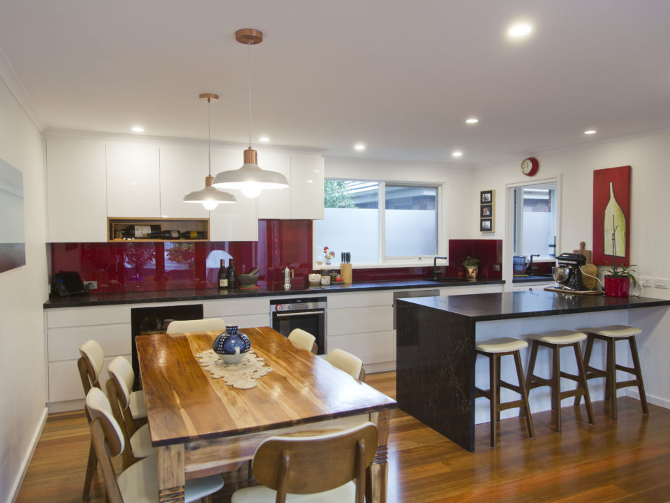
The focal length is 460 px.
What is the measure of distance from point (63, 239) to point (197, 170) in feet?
4.42

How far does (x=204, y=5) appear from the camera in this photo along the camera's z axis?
73.1 inches

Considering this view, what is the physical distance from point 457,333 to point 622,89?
191 centimetres

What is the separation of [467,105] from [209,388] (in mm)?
2572

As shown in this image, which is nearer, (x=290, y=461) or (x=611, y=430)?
(x=290, y=461)

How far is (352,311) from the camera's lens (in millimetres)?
4916

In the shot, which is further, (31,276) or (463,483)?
(31,276)

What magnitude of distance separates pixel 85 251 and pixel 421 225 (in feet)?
13.0

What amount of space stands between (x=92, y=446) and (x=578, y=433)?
3.31m

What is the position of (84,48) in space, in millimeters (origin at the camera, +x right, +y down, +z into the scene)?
(-1228, -995, 2277)

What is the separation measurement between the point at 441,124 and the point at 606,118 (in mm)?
1294

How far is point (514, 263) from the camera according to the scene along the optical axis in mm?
6236

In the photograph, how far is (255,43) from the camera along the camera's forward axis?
2197 millimetres

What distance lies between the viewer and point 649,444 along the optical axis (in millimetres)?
3269

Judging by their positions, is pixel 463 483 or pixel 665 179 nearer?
pixel 463 483

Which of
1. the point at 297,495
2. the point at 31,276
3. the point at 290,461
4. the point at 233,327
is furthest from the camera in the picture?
the point at 31,276

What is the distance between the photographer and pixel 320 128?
4.00m

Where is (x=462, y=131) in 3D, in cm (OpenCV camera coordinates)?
(115, -108, 417)

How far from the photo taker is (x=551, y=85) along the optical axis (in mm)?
2861

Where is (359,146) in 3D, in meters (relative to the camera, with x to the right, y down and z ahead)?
(0.26, -1.10, 4.85)

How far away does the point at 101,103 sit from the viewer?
3236 mm

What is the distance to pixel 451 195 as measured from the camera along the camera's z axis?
6119mm

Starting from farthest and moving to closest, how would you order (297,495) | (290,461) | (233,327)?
(233,327), (297,495), (290,461)
